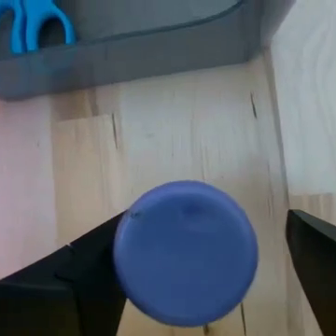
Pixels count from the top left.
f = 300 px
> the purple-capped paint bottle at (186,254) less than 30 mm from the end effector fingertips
No.
